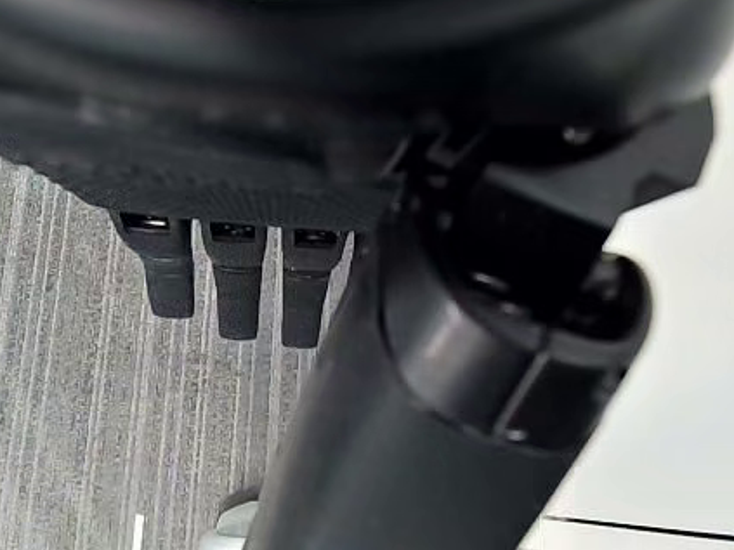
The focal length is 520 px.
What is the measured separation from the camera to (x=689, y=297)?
37.0 centimetres

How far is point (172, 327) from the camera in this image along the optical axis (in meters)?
0.60

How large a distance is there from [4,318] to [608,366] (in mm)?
675

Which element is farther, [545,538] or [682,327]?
[545,538]

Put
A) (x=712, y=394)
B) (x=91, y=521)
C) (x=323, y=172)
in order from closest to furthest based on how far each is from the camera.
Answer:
(x=323, y=172)
(x=712, y=394)
(x=91, y=521)

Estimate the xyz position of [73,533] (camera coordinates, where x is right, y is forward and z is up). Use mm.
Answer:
(-321, 519, -281)

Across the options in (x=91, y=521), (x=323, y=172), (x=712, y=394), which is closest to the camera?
(x=323, y=172)

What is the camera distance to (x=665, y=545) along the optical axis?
36.3 centimetres

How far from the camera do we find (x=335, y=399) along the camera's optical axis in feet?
0.20

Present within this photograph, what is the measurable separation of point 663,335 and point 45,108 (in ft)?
1.38

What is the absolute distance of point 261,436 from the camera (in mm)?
584

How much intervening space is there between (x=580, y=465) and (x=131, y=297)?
0.51 metres

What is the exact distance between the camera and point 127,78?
48 mm

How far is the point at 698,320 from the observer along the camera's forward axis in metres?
0.36

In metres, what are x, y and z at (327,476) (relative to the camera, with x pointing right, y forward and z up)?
(-0.005, 0.060, -0.024)

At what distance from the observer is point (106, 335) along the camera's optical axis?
582 millimetres

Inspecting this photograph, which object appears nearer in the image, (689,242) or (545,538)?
(689,242)

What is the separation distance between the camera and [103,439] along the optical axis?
0.55 meters

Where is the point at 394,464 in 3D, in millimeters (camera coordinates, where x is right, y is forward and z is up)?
(3, 56, -21)

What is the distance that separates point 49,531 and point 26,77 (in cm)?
63.7

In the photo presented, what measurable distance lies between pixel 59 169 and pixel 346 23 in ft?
0.14

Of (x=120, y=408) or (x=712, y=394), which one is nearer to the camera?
(x=712, y=394)
